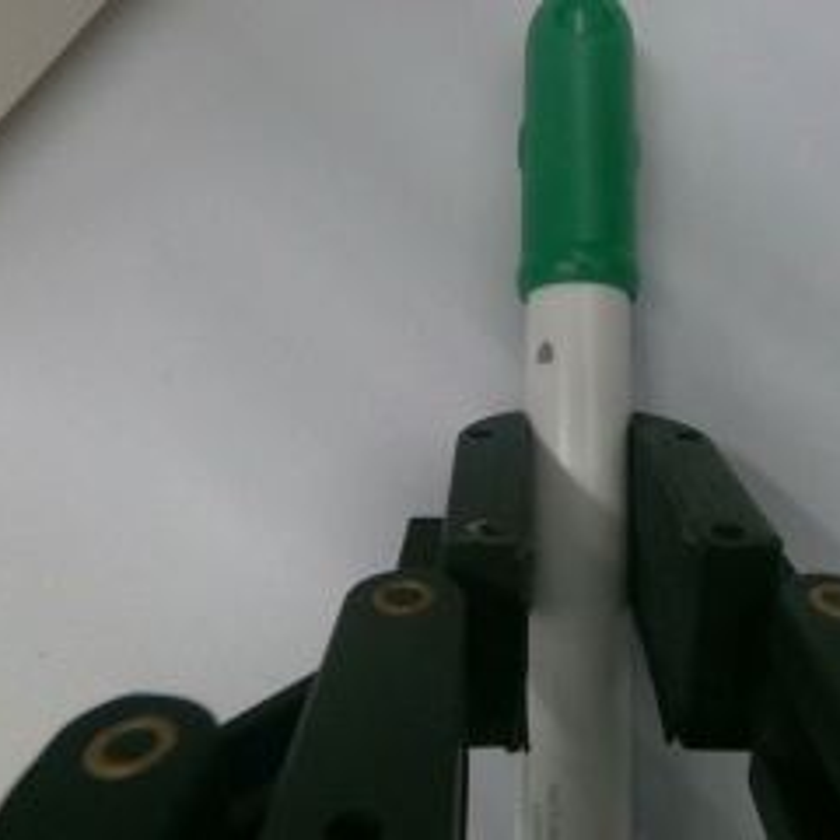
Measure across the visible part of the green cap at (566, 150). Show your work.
Actual span ≈ 1.4 cm
Edges: (519, 150), (635, 150)
Span in pixels = 635 - 519 = 116 px
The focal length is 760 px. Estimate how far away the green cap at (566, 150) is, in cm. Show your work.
Distance = focal length * actual span / span in pixels = 760 * 1.4 / 116 = 9.2 cm
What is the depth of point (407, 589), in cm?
6.9
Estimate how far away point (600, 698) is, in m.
0.085
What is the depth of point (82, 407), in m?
0.118
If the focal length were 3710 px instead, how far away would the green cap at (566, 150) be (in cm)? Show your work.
Distance = focal length * actual span / span in pixels = 3710 * 1.4 / 116 = 44.8 cm
